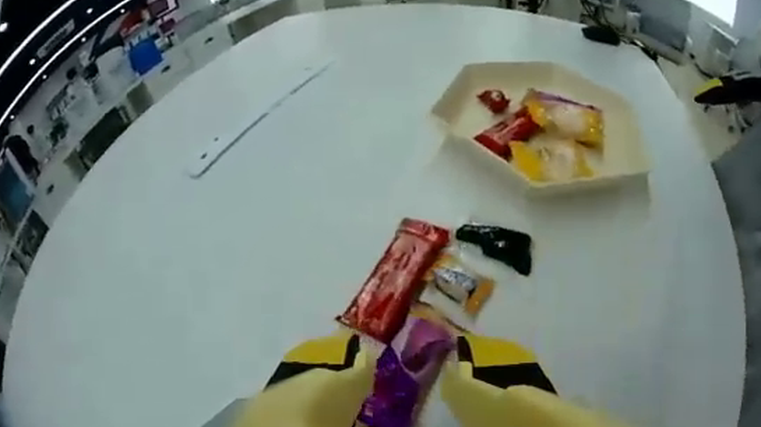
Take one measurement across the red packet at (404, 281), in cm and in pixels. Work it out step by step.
True size ≈ 3.0 cm
Opposite edges: (377, 264), (420, 292)
Size in the image = sqrt((420 - 377)^2 + (292 - 264)^2) = 51 px
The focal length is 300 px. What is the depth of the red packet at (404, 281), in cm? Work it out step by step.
Depth = focal length * true size / size in the image = 300 * 3.0 / 51 = 17.6 cm
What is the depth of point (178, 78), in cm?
145.4
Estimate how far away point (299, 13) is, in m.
2.227
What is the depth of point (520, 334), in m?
0.148
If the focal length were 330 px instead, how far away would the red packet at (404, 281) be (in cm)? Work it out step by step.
Depth = focal length * true size / size in the image = 330 * 3.0 / 51 = 19.4 cm
